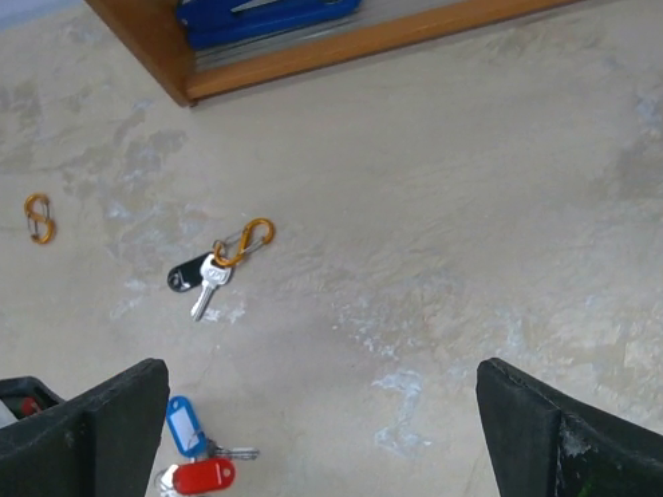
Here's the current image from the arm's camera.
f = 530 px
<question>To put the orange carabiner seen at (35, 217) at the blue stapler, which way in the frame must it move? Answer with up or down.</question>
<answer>Up</answer>
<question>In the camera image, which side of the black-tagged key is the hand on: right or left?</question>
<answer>Right</answer>
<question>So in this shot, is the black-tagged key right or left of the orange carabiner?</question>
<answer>Right</answer>
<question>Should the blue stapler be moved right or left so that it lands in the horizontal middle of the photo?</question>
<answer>Right</answer>
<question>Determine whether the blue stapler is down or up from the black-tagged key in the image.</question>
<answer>Up</answer>
